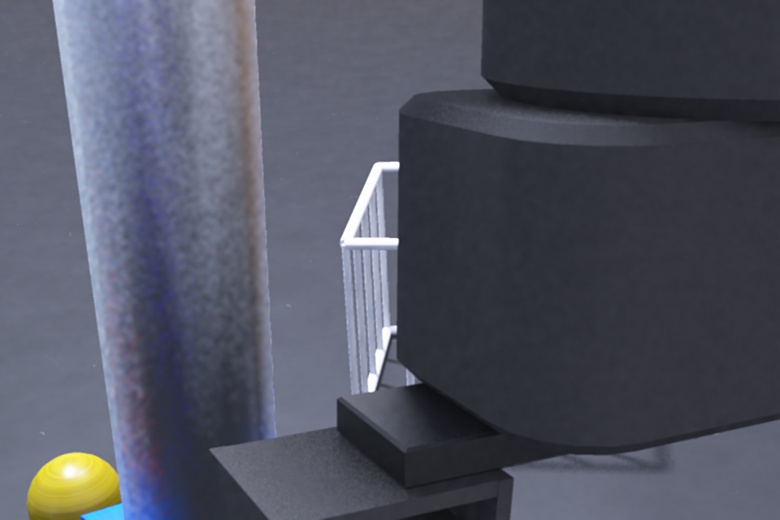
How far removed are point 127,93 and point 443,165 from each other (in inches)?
8.52

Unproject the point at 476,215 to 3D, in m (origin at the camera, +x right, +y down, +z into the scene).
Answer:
(0.012, -0.006, 0.149)

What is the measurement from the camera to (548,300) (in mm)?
141

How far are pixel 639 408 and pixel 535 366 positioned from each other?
0.015 m

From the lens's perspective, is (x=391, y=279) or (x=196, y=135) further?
(x=391, y=279)

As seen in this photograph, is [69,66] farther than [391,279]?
No

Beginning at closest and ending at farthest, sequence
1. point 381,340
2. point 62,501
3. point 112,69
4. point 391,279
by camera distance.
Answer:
point 112,69 < point 62,501 < point 381,340 < point 391,279

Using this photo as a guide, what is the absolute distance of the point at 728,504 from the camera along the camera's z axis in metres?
0.812

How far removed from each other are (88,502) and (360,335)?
26.7 cm

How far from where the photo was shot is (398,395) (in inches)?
6.61

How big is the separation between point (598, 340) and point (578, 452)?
0.016 meters

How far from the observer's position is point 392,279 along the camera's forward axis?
1222 millimetres

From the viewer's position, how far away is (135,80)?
347 mm

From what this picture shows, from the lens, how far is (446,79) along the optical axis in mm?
2072

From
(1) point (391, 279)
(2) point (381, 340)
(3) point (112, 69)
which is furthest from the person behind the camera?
(1) point (391, 279)

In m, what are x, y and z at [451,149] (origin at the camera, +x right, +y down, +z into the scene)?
(0.008, -0.015, 0.154)

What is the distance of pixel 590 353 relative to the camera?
141mm

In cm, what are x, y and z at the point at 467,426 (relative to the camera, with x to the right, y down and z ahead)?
(1.1, 2.3, 15.6)

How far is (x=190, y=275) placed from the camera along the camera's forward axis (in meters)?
0.382

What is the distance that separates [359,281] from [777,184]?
772mm

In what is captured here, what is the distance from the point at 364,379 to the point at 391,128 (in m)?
0.886

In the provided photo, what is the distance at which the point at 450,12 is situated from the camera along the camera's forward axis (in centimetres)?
270.5
